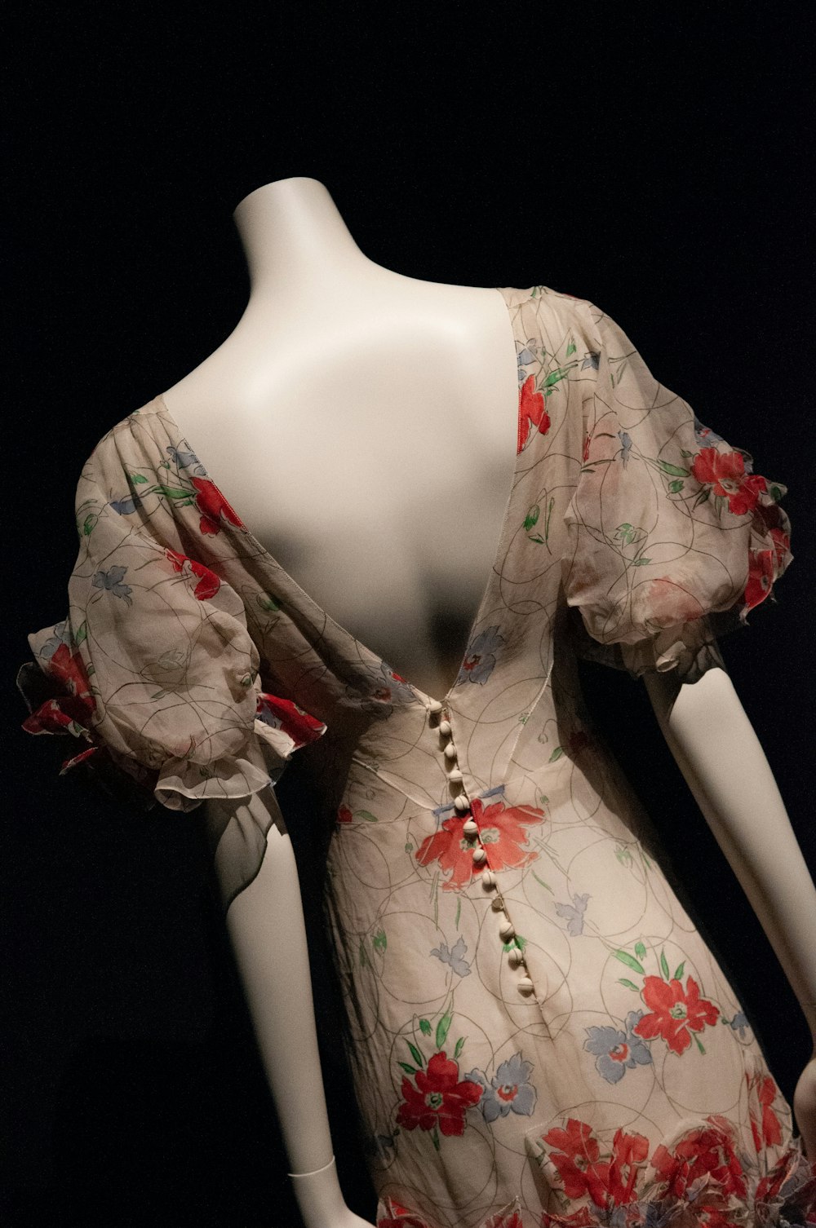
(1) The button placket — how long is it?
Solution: 0.21m
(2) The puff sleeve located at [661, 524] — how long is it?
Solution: 0.26m
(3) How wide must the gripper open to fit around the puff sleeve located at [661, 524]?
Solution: 0.15m
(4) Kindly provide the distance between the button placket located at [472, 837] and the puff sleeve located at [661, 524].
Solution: 0.25m
